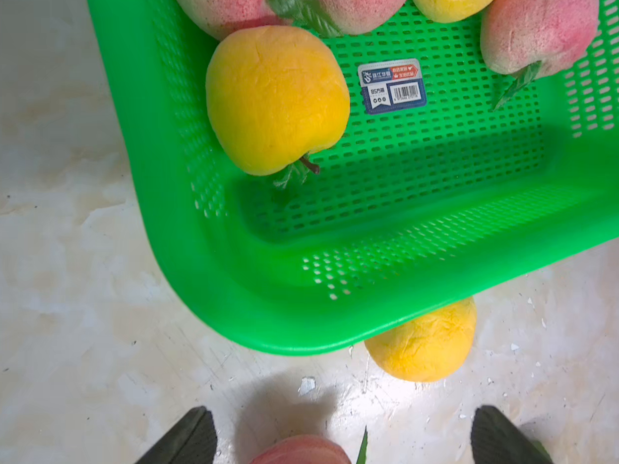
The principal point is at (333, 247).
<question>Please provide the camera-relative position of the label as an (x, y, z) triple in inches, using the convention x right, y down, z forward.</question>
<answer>(1.6, -4.4, 9.9)</answer>
